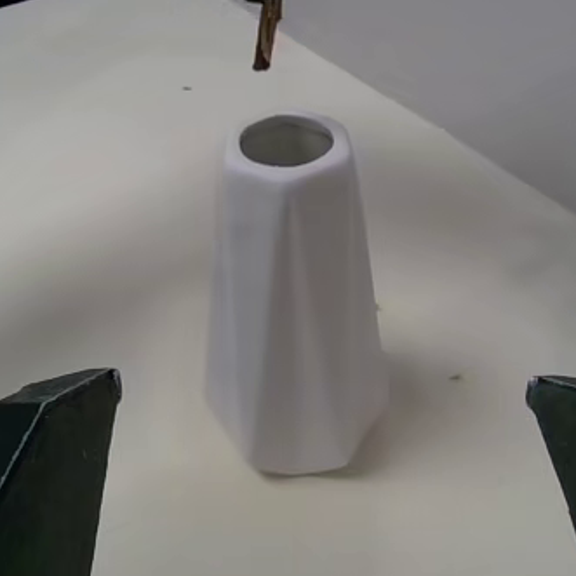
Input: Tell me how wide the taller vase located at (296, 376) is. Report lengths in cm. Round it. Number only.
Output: 6
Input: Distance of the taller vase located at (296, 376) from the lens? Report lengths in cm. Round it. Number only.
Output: 26
